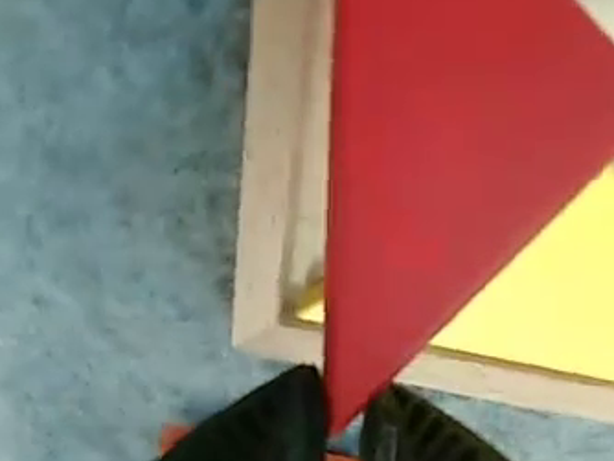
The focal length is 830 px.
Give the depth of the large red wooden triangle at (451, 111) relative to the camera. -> about 109 mm
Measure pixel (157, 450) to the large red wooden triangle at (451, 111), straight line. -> about 134 mm
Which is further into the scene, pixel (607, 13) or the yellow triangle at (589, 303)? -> the yellow triangle at (589, 303)
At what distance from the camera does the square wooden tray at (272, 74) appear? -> about 154 mm
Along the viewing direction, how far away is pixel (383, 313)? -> about 113 mm
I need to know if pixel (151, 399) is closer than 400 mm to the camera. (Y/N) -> Y
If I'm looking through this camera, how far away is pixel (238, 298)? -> about 181 mm
